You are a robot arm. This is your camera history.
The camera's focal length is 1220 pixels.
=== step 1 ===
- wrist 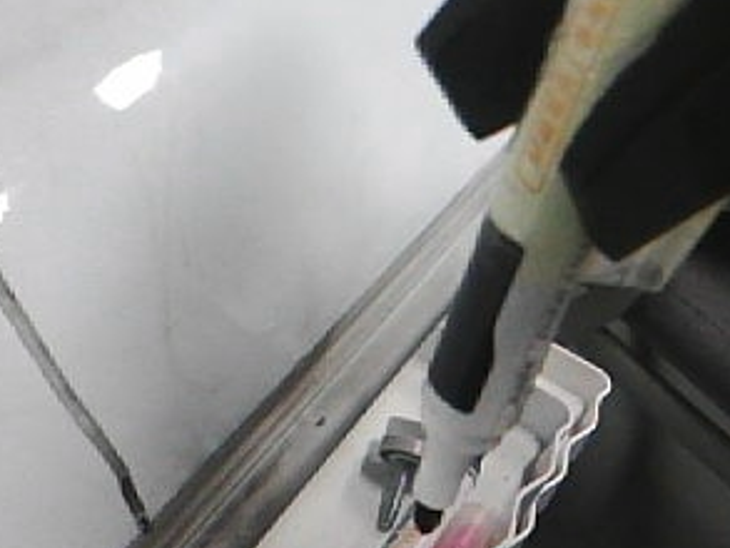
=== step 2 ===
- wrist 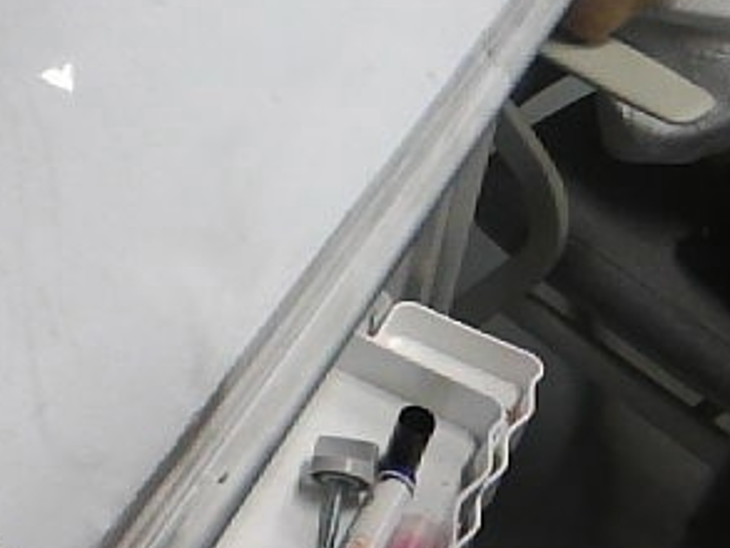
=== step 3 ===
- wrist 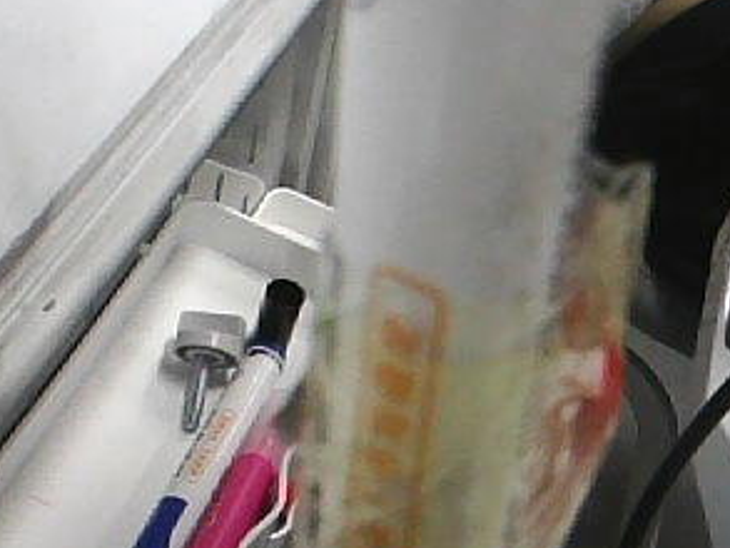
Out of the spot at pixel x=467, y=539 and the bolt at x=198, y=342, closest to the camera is the spot at pixel x=467, y=539.
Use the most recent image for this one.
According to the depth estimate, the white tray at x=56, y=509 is 0.404 metres from the camera.
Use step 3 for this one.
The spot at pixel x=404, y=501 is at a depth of 0.081 metres.
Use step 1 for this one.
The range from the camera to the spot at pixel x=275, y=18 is 0.298 metres.
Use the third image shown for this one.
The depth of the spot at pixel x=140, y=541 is 0.394 metres.
